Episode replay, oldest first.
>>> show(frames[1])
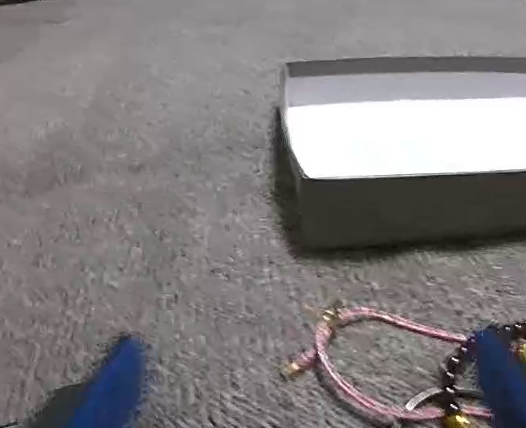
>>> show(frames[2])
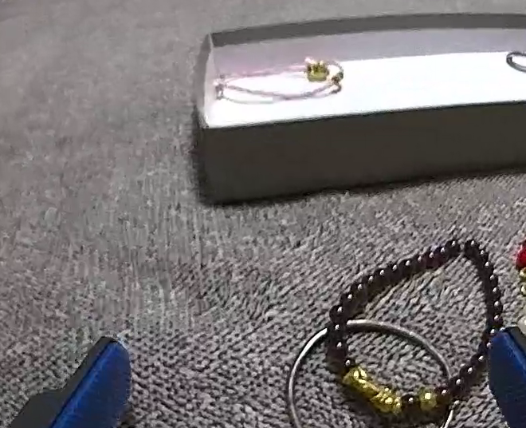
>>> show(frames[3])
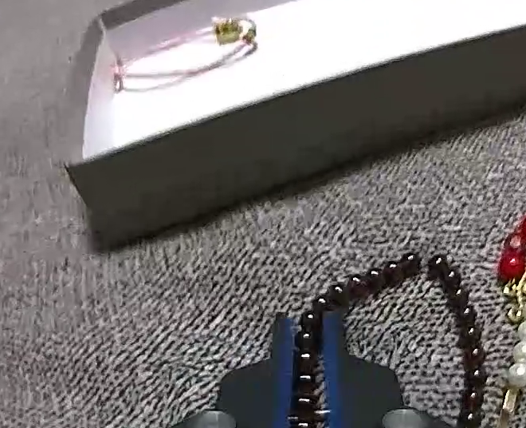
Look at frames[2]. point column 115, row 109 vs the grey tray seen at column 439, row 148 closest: grey tray seen at column 439, row 148
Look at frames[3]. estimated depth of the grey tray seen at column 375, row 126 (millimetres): 159
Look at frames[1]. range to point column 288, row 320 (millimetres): 176
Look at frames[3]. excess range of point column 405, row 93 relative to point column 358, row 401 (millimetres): 66
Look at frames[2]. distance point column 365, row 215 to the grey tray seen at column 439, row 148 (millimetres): 48
